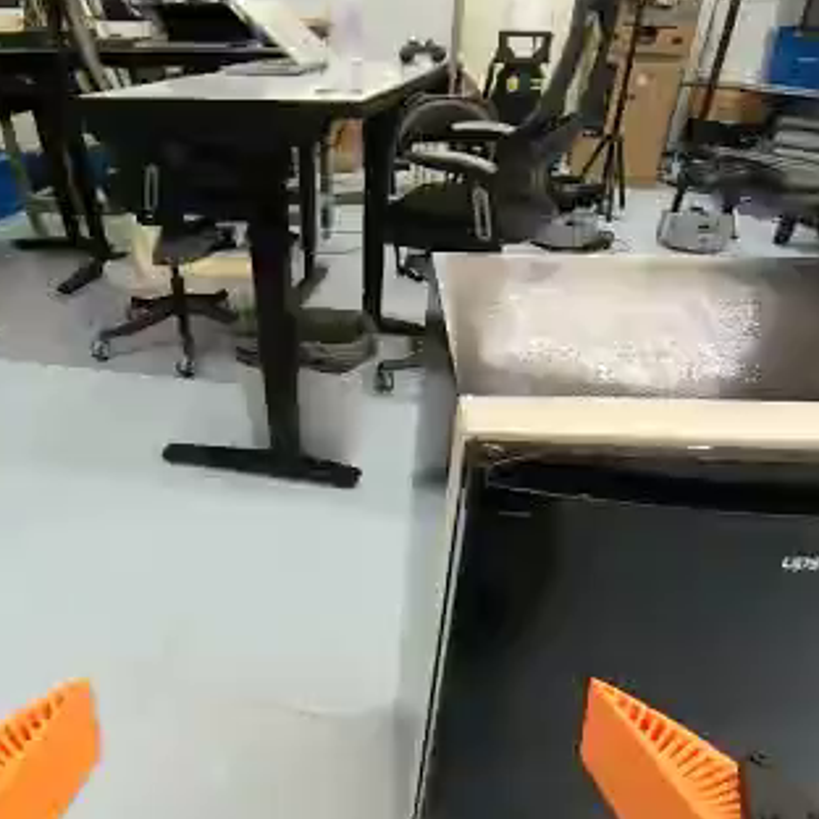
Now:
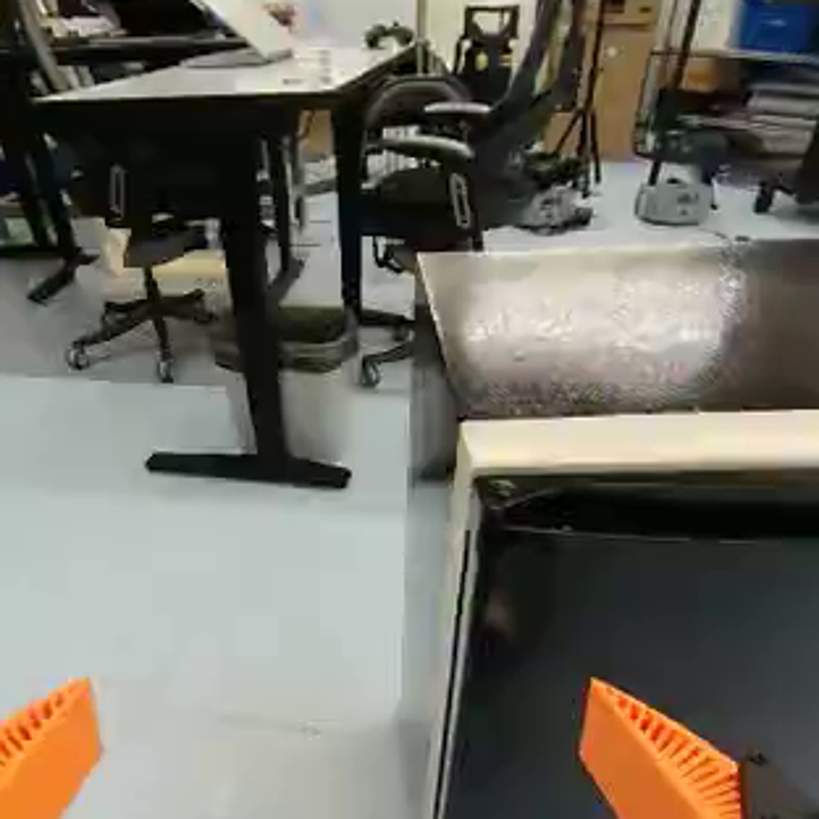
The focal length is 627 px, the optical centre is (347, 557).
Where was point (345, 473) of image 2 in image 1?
[355, 472]
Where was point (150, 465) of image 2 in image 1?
[166, 456]
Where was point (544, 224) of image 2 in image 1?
[565, 245]
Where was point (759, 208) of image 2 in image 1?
[779, 240]
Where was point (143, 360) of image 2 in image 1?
[165, 354]
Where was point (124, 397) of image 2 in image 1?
[145, 389]
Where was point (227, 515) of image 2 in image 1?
[238, 506]
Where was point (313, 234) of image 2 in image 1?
[338, 243]
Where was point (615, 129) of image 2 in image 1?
[641, 157]
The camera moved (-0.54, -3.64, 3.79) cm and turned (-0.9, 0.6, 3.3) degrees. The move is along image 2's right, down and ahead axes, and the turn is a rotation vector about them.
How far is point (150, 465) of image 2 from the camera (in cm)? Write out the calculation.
In image 1: (166, 456)
Lens distortion: small
With the camera's turn undone = (166, 456) rotated by (0.9, -0.6, -3.3) degrees = (153, 456)
Shift in y = 456 - 465 = -9 px, too small to triangulate
Estimated depth ≈ 174.8 cm
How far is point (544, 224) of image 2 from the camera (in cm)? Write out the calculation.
In image 1: (565, 245)
Lens distortion: small
With the camera's turn undone = (565, 245) rotated by (0.9, -0.6, -3.3) degrees = (541, 222)
Shift in x = 541 - 544 = -3 px, too small to triangulate
Estimated depth ≈ 330.9 cm
